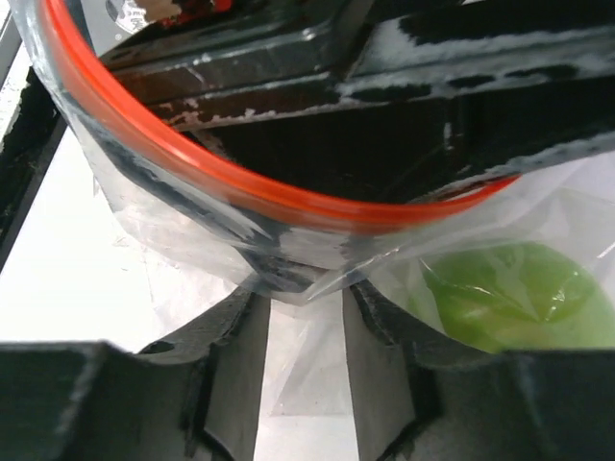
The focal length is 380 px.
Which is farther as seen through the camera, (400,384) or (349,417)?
(349,417)

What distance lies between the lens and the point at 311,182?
7.3 centimetres

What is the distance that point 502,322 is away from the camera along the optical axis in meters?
0.190

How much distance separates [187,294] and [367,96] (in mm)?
166

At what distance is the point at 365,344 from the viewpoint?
94mm

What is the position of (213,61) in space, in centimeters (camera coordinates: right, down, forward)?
(-1.3, -2.2, 4.9)

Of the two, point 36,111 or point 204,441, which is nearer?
point 204,441

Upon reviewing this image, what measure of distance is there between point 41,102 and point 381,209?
0.187 meters

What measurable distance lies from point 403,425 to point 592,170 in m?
0.200

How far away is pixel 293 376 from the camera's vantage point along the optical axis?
197mm

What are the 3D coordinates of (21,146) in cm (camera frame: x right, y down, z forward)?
(-13.9, -4.0, 17.9)

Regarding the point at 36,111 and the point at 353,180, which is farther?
the point at 36,111

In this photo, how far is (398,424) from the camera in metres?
0.064

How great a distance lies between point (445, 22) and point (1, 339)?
0.238 meters

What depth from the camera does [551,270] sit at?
0.196 metres

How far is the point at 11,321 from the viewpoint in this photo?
0.610 ft

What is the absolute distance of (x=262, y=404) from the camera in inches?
7.79
